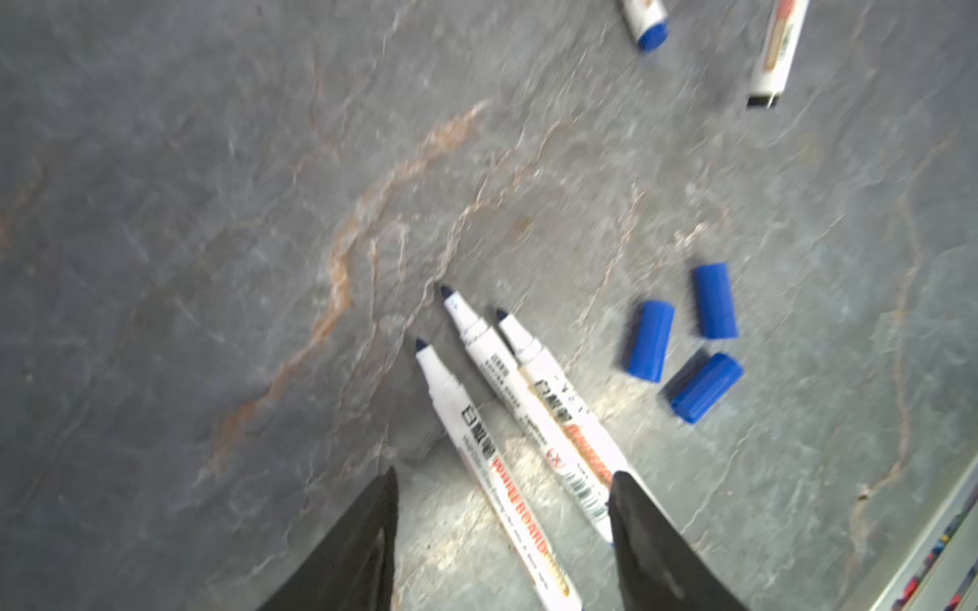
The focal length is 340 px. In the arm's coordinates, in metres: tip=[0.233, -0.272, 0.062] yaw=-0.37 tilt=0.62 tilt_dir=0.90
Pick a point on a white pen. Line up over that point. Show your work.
White pen: pixel (487, 349)
Where the gripper would land: (471, 455)
Offset right in the picture: about 0.006 m
Offset up in the picture: about 0.039 m
Picture right, in the arm's axes = (cos(yaw), sin(yaw)) = (cos(-0.37), sin(-0.37)) = (0.932, -0.362)
Picture up, in the arm's axes = (-sin(yaw), cos(yaw)) = (0.362, 0.932)
Move = offset right * picture right + offset up * picture up = 0.006 * (0.932, -0.362) + 0.039 * (0.362, 0.932) = (0.020, 0.034) m
New position = tip + move = (0.233, -0.272) + (0.020, 0.034) = (0.253, -0.238) m
Length of the move = sqrt(0.020^2 + 0.034^2) = 0.039 m
Lined up before the move (within 0.02 m)? 0.039 >= 0.02, so no
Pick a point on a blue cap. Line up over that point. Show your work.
Blue cap: pixel (721, 372)
Where the gripper would land: (471, 455)
Offset right in the picture: about 0.117 m
Offset up in the picture: about 0.027 m
Picture right, in the arm's axes = (cos(yaw), sin(yaw)) = (cos(-0.37), sin(-0.37)) = (0.932, -0.362)
Picture up, in the arm's axes = (-sin(yaw), cos(yaw)) = (0.362, 0.932)
Move = offset right * picture right + offset up * picture up = 0.117 * (0.932, -0.362) + 0.027 * (0.362, 0.932) = (0.119, -0.017) m
New position = tip + move = (0.233, -0.272) + (0.119, -0.017) = (0.352, -0.289) m
Length of the move = sqrt(0.119^2 + (-0.017)^2) = 0.120 m
Lined up before the move (within 0.02 m)? 0.120 >= 0.02, so no
